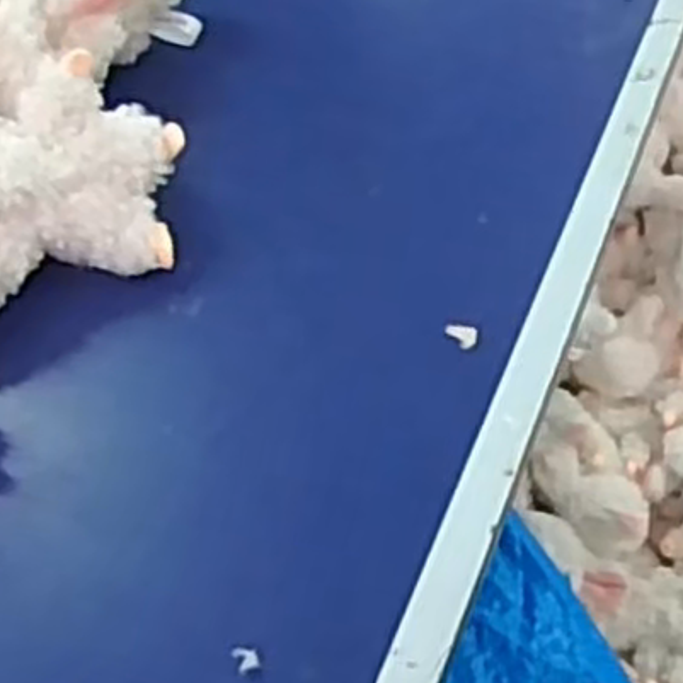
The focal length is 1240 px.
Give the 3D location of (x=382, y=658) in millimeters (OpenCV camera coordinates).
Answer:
(14, 108, 434)

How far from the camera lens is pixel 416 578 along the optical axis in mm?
453

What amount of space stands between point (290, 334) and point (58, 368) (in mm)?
96

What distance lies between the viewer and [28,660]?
1.438ft

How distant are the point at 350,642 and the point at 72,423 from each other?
150 millimetres

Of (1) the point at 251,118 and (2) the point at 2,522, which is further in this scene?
(1) the point at 251,118

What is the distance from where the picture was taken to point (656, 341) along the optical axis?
102.5 centimetres

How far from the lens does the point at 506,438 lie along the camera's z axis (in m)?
0.49

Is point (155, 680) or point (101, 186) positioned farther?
point (101, 186)

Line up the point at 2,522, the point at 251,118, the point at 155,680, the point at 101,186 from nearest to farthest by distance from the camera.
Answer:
1. the point at 155,680
2. the point at 2,522
3. the point at 101,186
4. the point at 251,118

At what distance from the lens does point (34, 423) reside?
0.51 meters

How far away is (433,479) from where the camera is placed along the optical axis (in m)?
0.48

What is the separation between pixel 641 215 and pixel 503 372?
1.951 ft

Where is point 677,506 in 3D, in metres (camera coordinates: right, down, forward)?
(0.274, 0.134, 1.010)

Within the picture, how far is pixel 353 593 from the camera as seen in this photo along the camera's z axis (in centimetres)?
44.9

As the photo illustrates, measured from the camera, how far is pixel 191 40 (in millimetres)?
635

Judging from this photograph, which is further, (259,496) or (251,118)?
(251,118)

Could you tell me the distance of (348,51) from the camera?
65.5 cm

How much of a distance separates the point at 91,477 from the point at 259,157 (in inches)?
7.21

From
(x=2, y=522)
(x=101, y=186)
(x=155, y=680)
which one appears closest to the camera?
(x=155, y=680)

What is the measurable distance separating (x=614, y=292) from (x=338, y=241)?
1.806 feet

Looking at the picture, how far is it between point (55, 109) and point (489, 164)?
20.6 cm

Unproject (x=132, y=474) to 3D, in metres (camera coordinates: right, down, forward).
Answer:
(-0.080, 0.051, 0.493)
